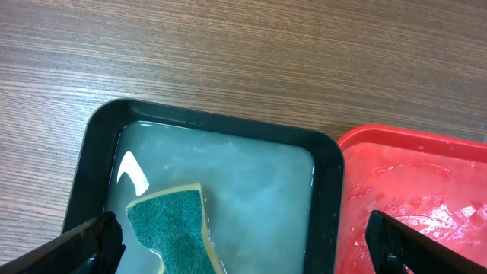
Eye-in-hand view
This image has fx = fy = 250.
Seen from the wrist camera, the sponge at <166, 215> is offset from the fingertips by 5.5 cm left.
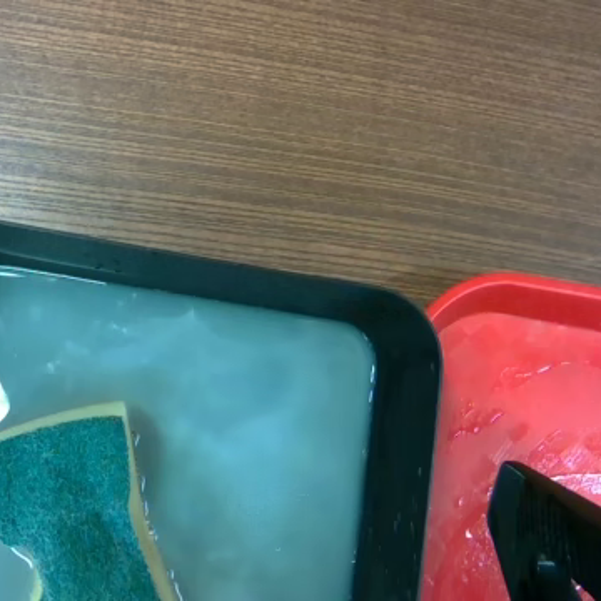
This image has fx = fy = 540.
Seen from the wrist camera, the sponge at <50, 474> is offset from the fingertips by 5.5 cm left.
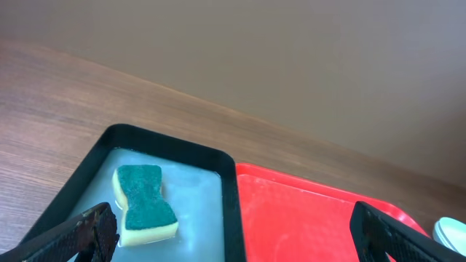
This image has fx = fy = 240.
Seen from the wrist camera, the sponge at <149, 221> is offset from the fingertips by 8.4 cm left.
